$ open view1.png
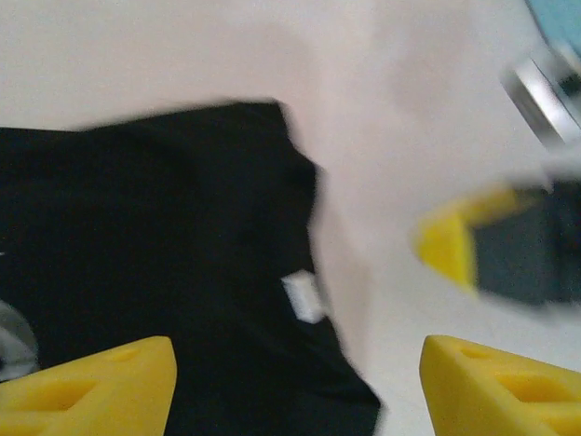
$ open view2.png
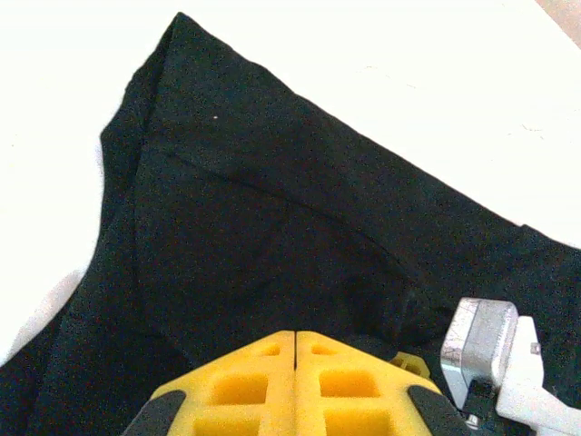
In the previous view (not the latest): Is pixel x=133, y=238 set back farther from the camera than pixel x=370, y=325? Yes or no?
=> no
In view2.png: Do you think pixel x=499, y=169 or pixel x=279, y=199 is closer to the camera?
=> pixel x=279, y=199
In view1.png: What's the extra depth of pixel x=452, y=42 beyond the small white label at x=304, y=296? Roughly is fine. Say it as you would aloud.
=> twenty-one centimetres
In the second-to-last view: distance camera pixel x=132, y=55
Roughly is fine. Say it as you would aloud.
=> twenty-six centimetres
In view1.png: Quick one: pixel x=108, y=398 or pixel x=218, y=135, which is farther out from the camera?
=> pixel x=218, y=135
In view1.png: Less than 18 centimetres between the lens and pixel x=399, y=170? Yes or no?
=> no
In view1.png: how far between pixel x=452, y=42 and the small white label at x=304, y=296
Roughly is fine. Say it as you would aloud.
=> thirty-seven centimetres
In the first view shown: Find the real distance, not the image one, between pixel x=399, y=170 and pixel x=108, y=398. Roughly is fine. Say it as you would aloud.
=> thirty centimetres
